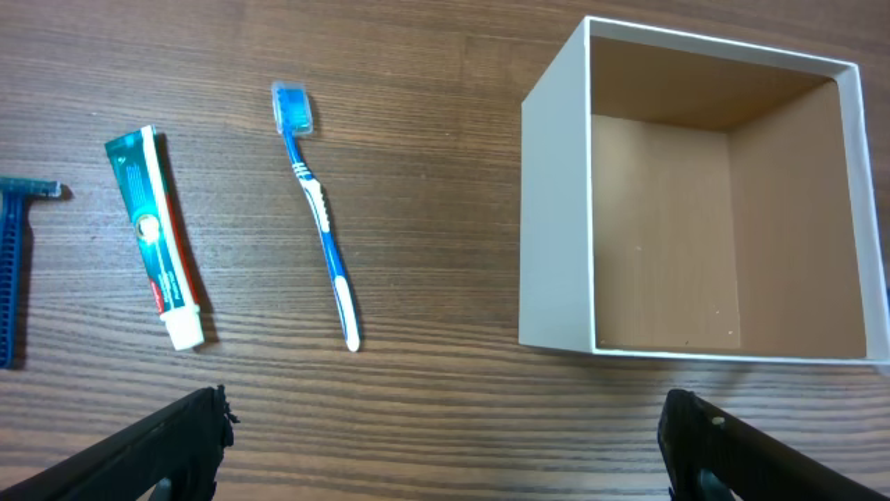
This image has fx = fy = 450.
**How far forward of the tool tip is the blue razor at pixel 42,187, along the tool axis?
Options: 0.125 metres | 0.291 metres | 0.191 metres**
0.191 metres

**How far must the jaws travel forward to reach the level of the blue toothbrush at pixel 292,109?
Options: 0.363 metres | 0.245 metres | 0.539 metres**
0.245 metres

**Operator question: is the blue razor at pixel 42,187 to the gripper's left in this view?
Options: No | Yes**
Yes

**Find the left/right offset of the blue toothbrush at pixel 292,109 relative to the tips of the gripper.
Options: left: 0.102 metres | right: 0.102 metres**
left: 0.102 metres

**What planar nudge makes the fingers point straight at the toothpaste tube at pixel 131,150?
Options: left: 0.198 metres and up: 0.005 metres | right: 0.198 metres and up: 0.005 metres**
left: 0.198 metres and up: 0.005 metres

